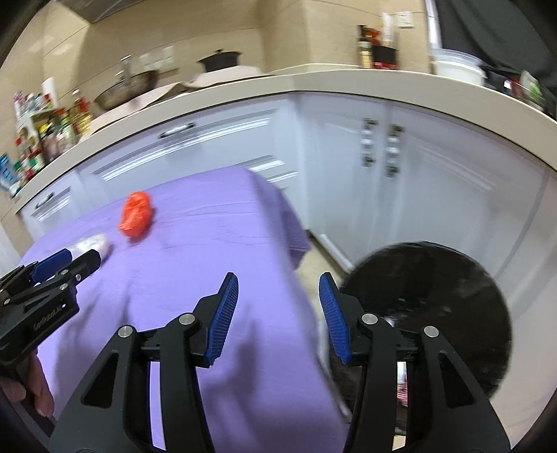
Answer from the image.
The picture puts the black round bin @ (453, 296) at a depth of twenty-four centimetres.
Of the spot at (147, 206) and the spot at (253, 408), the more remote from the camera is the spot at (147, 206).
The black round bin @ (453, 296) and the spot at (253, 408) are thirty-three centimetres apart.
